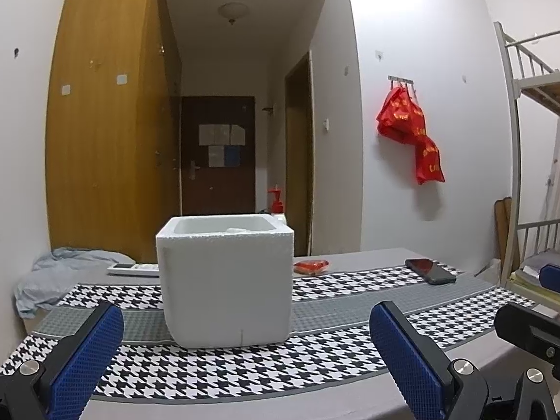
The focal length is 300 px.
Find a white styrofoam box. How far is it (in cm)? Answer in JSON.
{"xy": [225, 269], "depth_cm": 36.8}
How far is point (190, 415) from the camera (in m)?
0.253
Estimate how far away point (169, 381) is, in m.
0.308
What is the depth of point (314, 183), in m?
2.404
